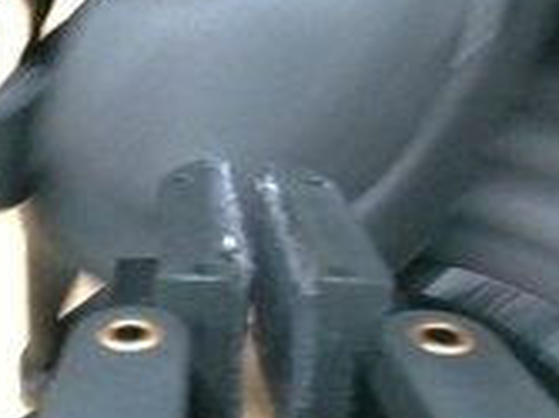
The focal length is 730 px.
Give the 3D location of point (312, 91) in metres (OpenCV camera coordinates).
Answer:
(0.007, -0.026, 0.161)

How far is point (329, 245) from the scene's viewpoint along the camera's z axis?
8.2 centimetres

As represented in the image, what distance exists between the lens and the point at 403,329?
0.240 feet

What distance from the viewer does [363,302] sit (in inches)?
3.00

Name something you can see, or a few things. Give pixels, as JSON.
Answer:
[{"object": "black sandal", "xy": [276, 61]}]

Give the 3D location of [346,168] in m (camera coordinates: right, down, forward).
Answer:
(0.014, -0.009, 0.160)

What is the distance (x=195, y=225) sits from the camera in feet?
0.29

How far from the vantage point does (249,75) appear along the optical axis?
162 mm

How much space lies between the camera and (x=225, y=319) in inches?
3.00

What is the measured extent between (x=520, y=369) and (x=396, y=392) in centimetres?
1.1

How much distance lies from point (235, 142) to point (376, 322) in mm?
90

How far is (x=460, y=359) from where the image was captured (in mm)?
68

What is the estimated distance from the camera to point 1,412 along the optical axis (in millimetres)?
244
